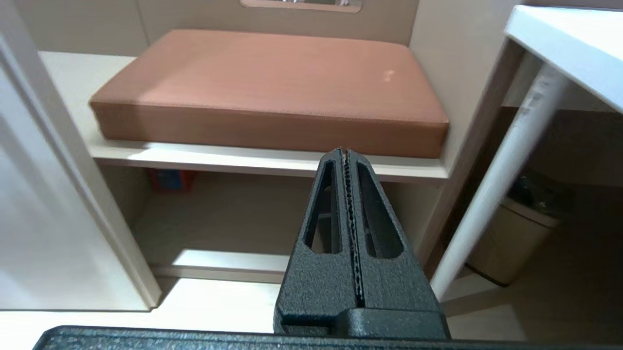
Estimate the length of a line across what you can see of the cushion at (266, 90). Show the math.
True size: about 67.6 cm
Edges: (107, 81), (439, 101)
Size in pixels = sqrt((439 - 107)^2 + (101 - 81)^2) = 333 px
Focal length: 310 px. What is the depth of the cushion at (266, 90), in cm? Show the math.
Distance = focal length * true size / size in pixels = 310 * 67.6 / 333 = 62.9 cm
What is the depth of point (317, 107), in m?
0.588
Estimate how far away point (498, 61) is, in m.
0.449
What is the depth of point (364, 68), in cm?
73.4
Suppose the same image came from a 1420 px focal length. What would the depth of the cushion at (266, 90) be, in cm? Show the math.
Distance = focal length * true size / size in pixels = 1420 * 67.6 / 333 = 288.3 cm
